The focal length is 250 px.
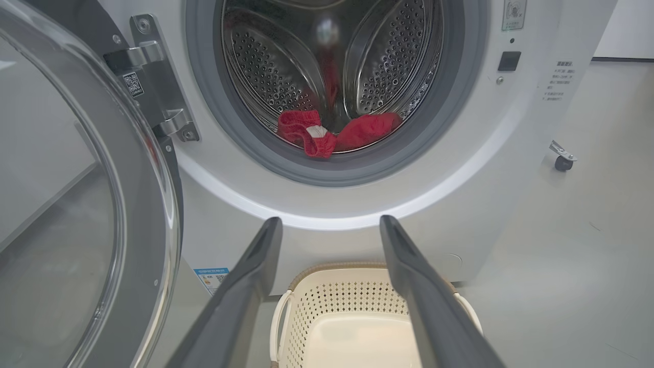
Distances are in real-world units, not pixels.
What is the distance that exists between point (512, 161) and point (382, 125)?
0.614 ft

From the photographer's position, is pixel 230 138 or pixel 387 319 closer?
pixel 230 138

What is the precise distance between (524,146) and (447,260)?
10.72 inches

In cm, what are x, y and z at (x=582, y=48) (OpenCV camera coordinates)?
(27.1, -15.7, 24.6)

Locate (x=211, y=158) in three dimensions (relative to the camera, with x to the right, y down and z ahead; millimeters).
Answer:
(-161, -51, 341)

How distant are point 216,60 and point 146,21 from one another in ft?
0.23

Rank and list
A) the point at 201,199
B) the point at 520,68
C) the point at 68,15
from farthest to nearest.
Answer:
the point at 201,199, the point at 520,68, the point at 68,15

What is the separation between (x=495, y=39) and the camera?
0.844 feet

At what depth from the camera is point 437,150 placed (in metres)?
0.34

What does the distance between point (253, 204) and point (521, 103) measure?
385 millimetres

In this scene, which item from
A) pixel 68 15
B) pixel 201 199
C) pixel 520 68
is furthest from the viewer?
pixel 201 199

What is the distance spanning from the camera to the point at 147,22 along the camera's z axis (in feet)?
0.78

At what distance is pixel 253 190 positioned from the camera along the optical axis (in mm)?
381

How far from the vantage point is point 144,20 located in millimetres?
233

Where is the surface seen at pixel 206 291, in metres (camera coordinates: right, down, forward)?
(-0.242, 0.193, 0.490)

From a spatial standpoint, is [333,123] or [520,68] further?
[333,123]

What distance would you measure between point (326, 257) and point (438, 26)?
0.38 meters

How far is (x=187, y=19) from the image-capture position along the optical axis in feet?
0.80

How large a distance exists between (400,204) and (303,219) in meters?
0.16

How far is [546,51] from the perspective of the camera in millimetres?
254

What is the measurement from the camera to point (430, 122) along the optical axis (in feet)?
1.05

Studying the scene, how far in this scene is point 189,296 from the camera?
0.48 m

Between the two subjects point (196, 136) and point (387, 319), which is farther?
point (387, 319)
